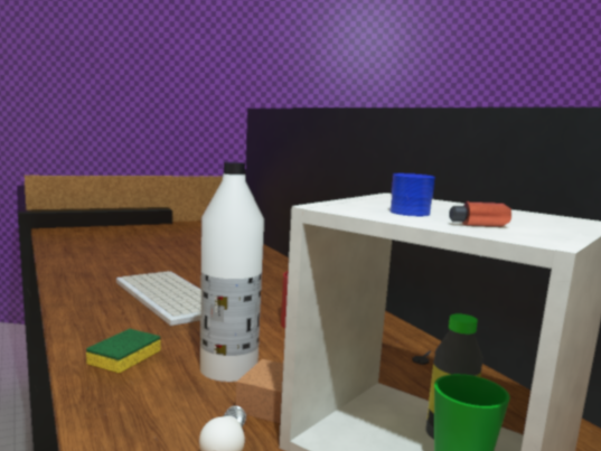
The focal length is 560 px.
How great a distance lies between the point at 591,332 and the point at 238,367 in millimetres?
456

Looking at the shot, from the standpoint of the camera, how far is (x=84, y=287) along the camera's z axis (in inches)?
47.10

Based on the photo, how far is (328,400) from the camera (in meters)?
0.68

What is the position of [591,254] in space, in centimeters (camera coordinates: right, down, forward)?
(25.0, 2.6, 48.7)

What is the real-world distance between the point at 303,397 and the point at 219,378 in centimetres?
20.2

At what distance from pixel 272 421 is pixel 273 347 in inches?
9.49

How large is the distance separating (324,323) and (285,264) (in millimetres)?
844

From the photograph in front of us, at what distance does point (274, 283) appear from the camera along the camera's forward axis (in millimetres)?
1304

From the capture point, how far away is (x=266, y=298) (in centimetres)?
119.2

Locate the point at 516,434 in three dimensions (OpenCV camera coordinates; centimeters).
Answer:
(26.2, 25.5, 67.2)

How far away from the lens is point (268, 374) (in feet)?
2.38

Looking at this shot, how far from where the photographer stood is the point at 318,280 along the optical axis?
0.62 m

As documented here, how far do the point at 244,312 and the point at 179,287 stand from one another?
0.43 m

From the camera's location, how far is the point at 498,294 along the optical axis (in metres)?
1.02

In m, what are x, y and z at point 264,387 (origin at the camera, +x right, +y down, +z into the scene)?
(-0.045, 0.204, 0.689)

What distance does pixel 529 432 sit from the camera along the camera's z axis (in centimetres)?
46.2

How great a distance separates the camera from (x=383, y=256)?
74.0 centimetres
